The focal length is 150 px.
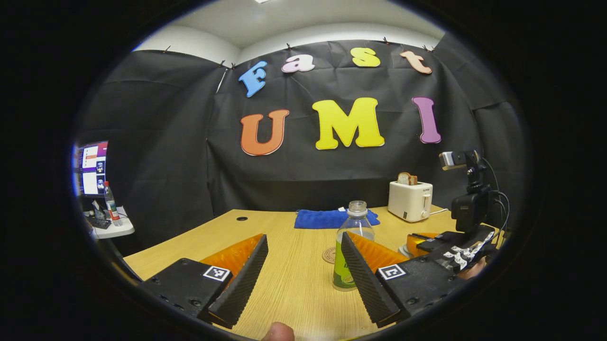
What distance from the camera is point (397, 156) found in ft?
2.072

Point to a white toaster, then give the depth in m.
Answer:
(409, 200), 0.440 m

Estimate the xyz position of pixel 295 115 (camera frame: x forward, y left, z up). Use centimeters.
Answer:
(73.1, 3.9, 34.7)

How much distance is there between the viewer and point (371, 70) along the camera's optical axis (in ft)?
2.057

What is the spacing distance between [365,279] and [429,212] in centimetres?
57.1

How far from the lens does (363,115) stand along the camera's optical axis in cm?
64.7

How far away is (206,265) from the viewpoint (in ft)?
0.213

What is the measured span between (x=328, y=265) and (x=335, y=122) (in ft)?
2.149

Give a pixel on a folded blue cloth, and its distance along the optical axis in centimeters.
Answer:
[322, 219], 58.1 centimeters

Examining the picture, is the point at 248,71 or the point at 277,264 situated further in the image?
the point at 248,71

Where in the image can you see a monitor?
(93,166)

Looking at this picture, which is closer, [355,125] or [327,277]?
[327,277]

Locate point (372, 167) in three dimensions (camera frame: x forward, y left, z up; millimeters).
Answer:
(651, -321, 36)

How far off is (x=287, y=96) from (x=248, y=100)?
0.851 feet

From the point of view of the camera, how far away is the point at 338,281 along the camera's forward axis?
0.630ft

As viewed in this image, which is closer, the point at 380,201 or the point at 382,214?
the point at 382,214

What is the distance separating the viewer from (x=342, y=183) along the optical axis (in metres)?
0.672

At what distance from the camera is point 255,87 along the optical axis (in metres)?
0.805

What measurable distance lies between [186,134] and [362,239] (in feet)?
3.199

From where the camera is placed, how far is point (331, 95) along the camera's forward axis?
67.8 cm

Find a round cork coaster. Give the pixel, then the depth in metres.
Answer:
[328,254], 0.333 metres

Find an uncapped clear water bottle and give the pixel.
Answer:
(352, 222)
